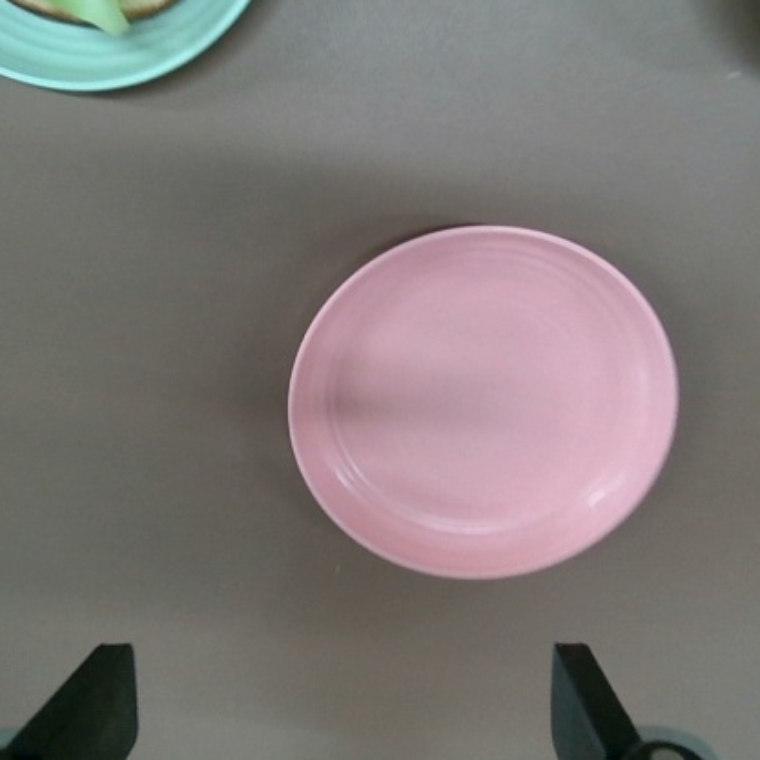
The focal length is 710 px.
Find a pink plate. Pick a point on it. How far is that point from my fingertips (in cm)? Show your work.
Where the fingertips would meet: at (345, 659), depth ≈ 16.4 cm
Pink plate: at (483, 398), depth ≈ 38.1 cm
Ahead = object depth − fingertip depth = 38.1 − 16.4 = 21.7 cm
Right of the fingertips ≈ 6.1 cm
Down from the fingertips ≈ -5.9 cm
Straight-line distance = √(ahead² + right² + down²) = √(21.7² + 6.1² + (-5.9)²) = 23.3 cm
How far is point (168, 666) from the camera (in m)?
0.464
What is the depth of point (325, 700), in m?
0.474
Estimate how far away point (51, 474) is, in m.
0.409
